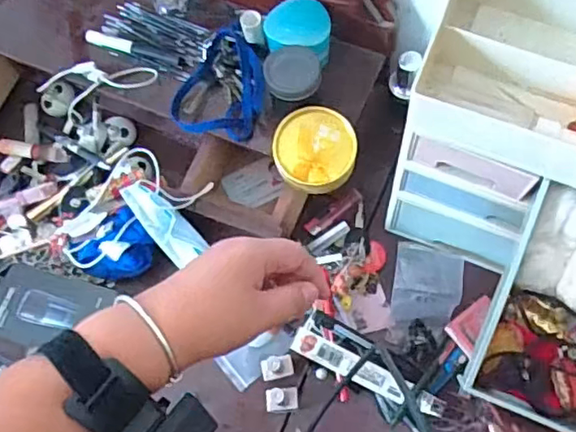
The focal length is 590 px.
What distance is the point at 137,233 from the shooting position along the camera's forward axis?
0.663m

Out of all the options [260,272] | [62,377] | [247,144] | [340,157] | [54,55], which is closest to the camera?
[62,377]

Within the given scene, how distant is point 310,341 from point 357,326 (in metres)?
0.065

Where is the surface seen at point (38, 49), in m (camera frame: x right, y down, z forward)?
(-0.298, -0.200, 0.726)

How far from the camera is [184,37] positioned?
2.217 feet

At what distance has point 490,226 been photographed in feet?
1.805

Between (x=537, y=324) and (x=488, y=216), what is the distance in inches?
5.07

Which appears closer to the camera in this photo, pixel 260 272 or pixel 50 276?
pixel 260 272

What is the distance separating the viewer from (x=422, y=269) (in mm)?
627

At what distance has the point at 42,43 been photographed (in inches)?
28.47

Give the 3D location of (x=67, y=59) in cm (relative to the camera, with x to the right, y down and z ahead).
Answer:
(-25.6, -18.2, 70.4)

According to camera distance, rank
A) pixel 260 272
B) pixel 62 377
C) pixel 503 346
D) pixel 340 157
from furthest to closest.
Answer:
pixel 340 157 → pixel 503 346 → pixel 260 272 → pixel 62 377

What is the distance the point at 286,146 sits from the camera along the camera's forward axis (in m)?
0.594

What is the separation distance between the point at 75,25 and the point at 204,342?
494mm

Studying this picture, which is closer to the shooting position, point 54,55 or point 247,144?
point 247,144

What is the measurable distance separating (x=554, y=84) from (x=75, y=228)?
0.528 meters

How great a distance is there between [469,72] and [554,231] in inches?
5.46

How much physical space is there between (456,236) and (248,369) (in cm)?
27.2

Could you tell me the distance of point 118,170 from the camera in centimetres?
71.3

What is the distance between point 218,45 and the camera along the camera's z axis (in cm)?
64.7

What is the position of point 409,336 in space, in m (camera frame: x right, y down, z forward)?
(0.132, 0.130, 0.631)

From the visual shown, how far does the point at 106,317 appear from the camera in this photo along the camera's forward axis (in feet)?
1.167

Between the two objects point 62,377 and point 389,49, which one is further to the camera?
point 389,49
